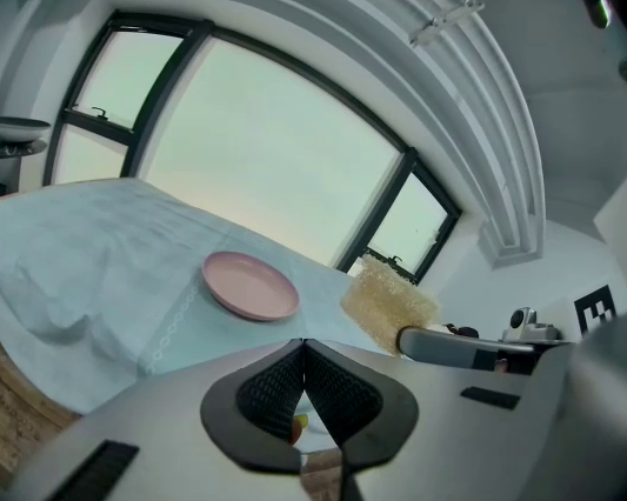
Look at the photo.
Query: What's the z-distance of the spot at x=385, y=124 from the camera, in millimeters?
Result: 1082 millimeters
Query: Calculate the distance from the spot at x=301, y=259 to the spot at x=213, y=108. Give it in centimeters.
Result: 109.8 centimeters
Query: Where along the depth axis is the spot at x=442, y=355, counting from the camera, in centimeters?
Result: 10.0 centimeters
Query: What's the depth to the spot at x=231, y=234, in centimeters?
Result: 66.7 centimeters
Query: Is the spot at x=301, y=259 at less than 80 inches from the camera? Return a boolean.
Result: True
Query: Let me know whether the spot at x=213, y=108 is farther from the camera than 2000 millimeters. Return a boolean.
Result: False
